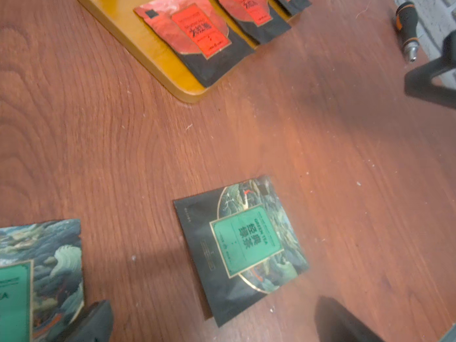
<question>Which way must you shift to be aligned with the red tea bag at pixel (179, 15): left or right?</question>
<answer>Left.</answer>
<question>Along the gripper's forward direction, how far do the fingertips have left to the red tea bag at pixel (179, 15)? Roughly is fine.</question>
<answer>18 centimeters.</answer>
<question>Work out whether, in its camera frame, the gripper shifts up or down to point straight at the red tea bag at pixel (179, 15).</question>
<answer>Up.</answer>
